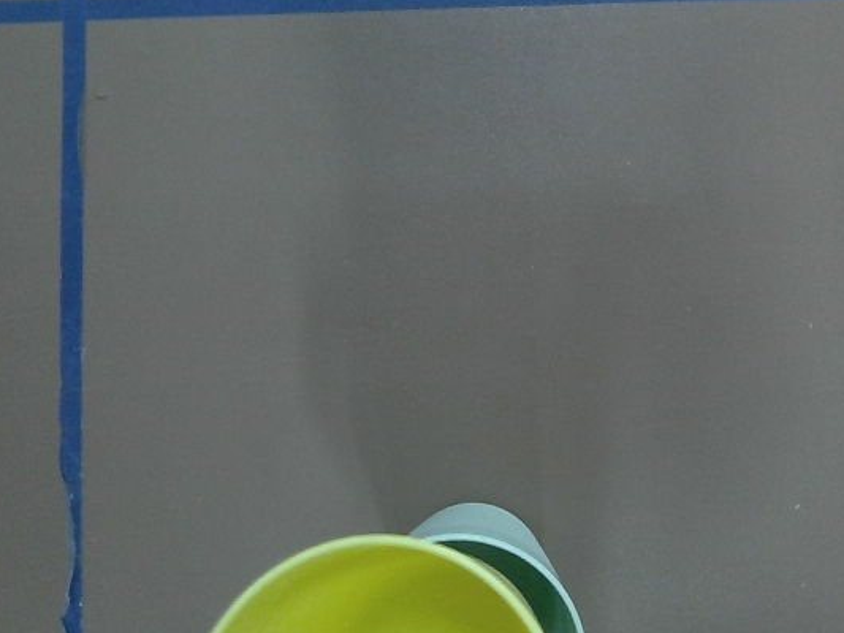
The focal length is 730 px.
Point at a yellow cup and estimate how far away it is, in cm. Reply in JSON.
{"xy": [363, 616], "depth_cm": 20.6}
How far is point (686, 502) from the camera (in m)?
0.305
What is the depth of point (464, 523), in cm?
25.9
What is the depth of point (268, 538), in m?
0.309
